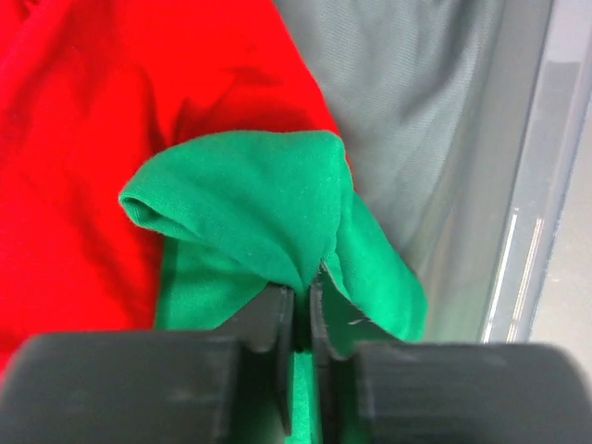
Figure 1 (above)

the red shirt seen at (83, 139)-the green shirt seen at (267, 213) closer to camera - The green shirt
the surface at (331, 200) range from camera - 13.8 centimetres
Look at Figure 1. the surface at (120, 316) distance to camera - 15.6 centimetres
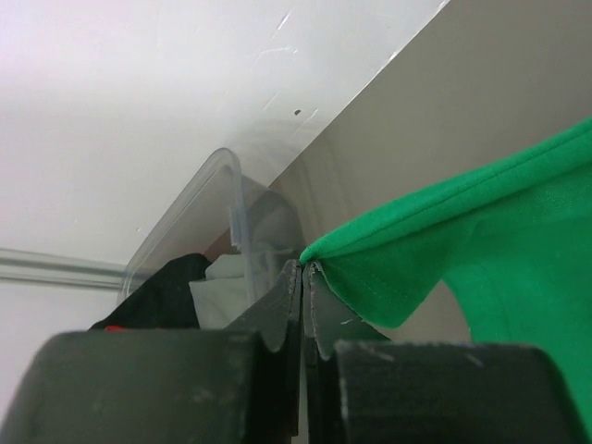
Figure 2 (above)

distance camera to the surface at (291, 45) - 28.1 centimetres
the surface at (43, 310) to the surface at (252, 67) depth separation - 14.4 centimetres
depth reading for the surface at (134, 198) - 39.1 centimetres
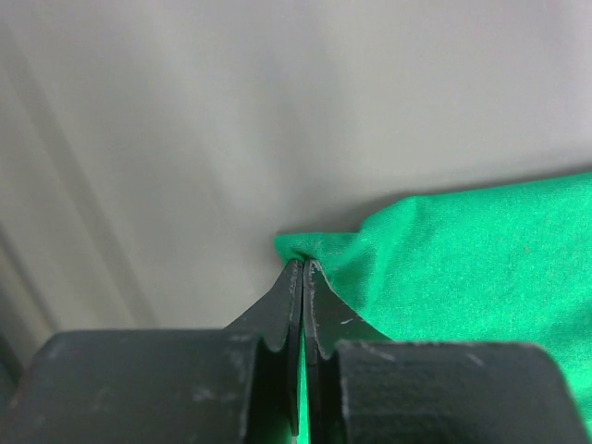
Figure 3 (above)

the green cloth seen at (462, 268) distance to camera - 14.9 centimetres
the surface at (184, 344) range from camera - 3.4 centimetres
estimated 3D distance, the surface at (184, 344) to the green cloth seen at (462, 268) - 14.0 centimetres
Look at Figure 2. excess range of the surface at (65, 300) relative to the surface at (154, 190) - 6.7 centimetres
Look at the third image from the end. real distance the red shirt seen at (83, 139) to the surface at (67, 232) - 4.0 centimetres
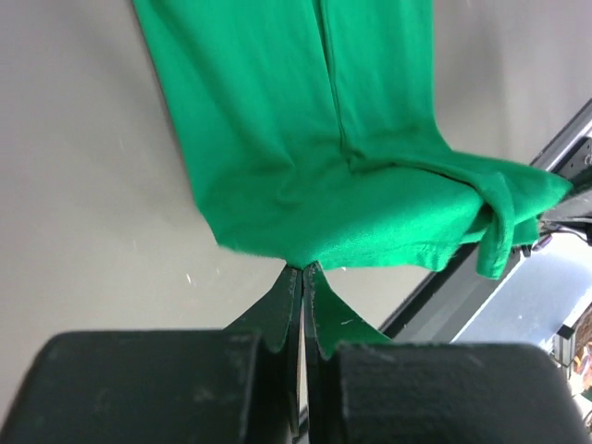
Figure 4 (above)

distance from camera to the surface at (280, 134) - 24.3 centimetres
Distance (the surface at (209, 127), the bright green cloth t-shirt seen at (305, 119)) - 6.9 centimetres
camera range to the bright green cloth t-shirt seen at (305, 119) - 24.9 centimetres
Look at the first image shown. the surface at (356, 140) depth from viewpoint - 17.3 centimetres
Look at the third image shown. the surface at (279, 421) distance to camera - 6.4 centimetres
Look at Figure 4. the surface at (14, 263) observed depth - 18.7 centimetres
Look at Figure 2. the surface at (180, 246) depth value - 43.4 centimetres
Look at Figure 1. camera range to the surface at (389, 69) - 16.7 centimetres
